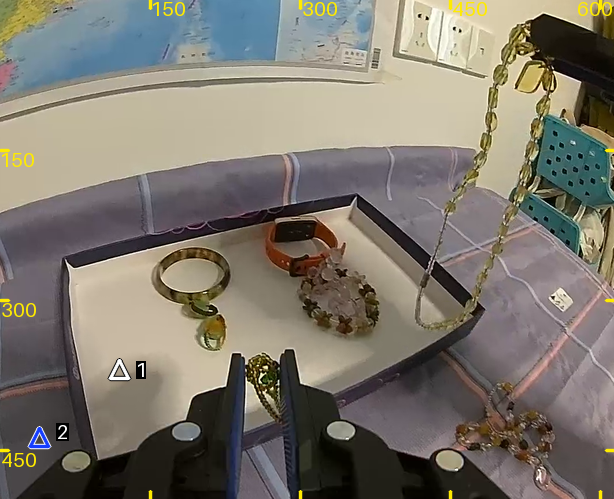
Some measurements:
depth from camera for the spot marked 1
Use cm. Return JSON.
{"value_cm": 20.5}
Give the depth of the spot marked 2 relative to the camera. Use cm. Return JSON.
{"value_cm": 14.9}
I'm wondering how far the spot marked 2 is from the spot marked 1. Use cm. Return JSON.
{"value_cm": 7.6}
